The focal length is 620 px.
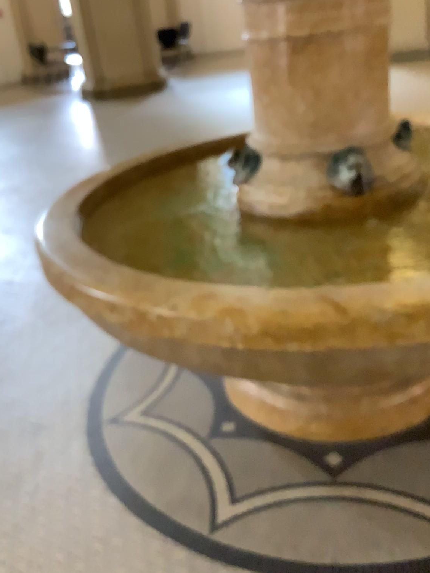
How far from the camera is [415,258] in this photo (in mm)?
1773

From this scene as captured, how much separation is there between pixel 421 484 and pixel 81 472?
1.11m

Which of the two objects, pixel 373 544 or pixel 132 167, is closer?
pixel 373 544

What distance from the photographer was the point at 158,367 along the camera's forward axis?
269 cm

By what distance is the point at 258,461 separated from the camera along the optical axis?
2.08 metres

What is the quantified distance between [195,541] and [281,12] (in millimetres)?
1540

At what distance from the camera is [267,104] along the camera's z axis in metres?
1.93

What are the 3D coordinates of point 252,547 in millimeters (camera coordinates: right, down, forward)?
(107, 737, 1770)

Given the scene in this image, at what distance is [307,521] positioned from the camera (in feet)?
5.98

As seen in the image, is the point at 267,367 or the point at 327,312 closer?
the point at 327,312

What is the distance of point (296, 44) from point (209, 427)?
1.33m

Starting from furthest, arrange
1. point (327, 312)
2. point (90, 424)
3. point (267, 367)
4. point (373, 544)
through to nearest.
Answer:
point (90, 424), point (373, 544), point (267, 367), point (327, 312)

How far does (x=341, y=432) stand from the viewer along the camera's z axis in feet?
6.92

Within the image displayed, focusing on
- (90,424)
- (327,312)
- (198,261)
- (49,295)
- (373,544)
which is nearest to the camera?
(327,312)

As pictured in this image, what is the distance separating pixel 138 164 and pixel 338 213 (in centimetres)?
109

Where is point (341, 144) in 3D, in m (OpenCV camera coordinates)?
(0.39, -0.44, 1.91)

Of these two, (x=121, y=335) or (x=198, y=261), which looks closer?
(x=121, y=335)

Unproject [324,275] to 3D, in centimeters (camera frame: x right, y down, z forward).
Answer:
(32, -3, 181)

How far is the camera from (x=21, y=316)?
10.9ft

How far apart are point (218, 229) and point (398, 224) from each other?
65 cm

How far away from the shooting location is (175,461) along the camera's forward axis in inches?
84.1

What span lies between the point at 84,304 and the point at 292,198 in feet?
2.42

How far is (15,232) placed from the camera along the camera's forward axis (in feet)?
15.0
